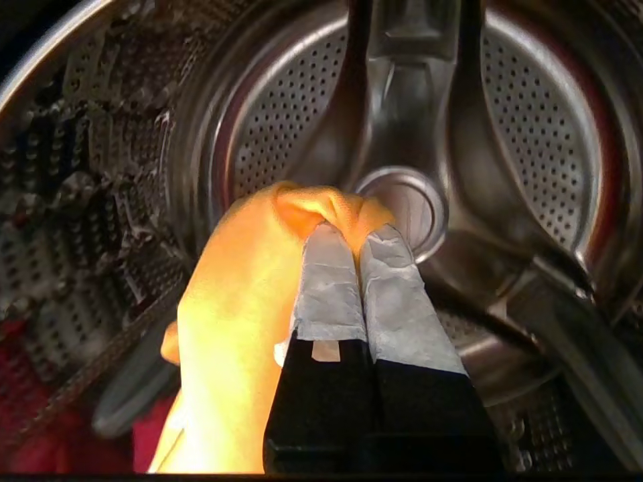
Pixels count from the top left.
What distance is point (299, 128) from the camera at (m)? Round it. 0.55
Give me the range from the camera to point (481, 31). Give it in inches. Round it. 18
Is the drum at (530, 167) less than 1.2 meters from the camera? Yes.
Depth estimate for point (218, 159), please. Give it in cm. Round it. 55
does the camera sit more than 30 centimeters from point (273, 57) Yes.
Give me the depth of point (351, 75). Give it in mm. 505
